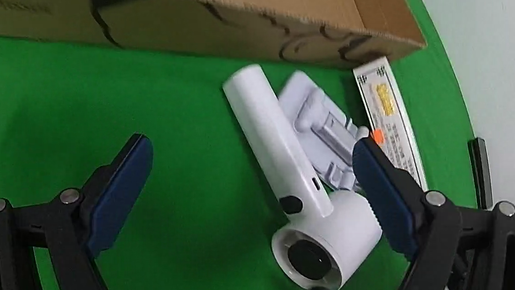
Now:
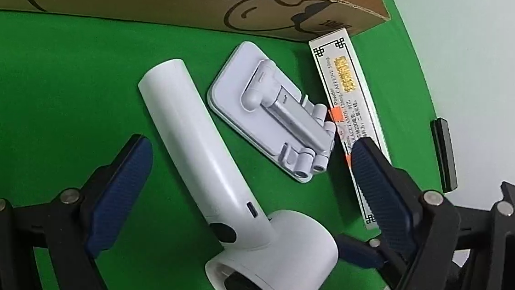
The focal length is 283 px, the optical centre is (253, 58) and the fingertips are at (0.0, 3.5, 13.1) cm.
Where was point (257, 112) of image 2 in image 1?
[307, 135]
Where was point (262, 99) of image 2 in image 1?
[312, 124]
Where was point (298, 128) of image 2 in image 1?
[343, 149]
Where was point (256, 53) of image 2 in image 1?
[307, 81]
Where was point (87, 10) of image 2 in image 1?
[158, 45]
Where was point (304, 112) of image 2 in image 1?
[348, 134]
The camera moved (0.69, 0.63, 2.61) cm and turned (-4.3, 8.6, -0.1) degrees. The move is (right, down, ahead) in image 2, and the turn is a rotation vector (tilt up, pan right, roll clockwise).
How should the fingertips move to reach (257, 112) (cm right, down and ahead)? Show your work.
Match in image 1: (307, 135)
Lens distortion: small
With the camera's turn undone = (307, 135) rotated by (4.3, -8.6, 0.1) degrees = (263, 112)
Parallax in x = 263 − 257 = 6 px, too small to triangulate
Depth ≈ 19.1 cm
Right of the camera = (x − centre x) × depth ÷ focal length = (257 − 253) × 19.1 ÷ 283 = 0.3 cm
Down from the camera = (y − centre y) × depth ÷ focal length = (112 − 58) × 19.1 ÷ 283 = 3.6 cm
From the fingertips = (right, down, depth) − fingertips = (0.3, 3.6, 19.1) − (0.0, 3.5, 13.1) = (0.3, 0.1, 6.0) cm
Would closing now pinch that exact spot? no
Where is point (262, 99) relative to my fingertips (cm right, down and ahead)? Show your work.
Match in image 1: (312, 124)
Lens distortion: small
With the camera's turn undone = (312, 124) rotated by (4.3, -8.6, 0.1) degrees = (268, 101)
Parallax in x = 268 − 262 = 6 px, too small to triangulate
Depth ≈ 18.9 cm
Right of the camera = (x − centre x) × depth ÷ focal length = (262 − 253) × 18.9 ÷ 283 = 0.6 cm
Down from the camera = (y − centre y) × depth ÷ focal length = (99 − 58) × 18.9 ÷ 283 = 2.7 cm
From the fingertips = (right, down, depth) − fingertips = (0.6, 2.7, 18.9) − (0.0, 3.5, 13.1) = (0.6, -0.8, 5.8) cm
Would closing now pinch that exact spot? no
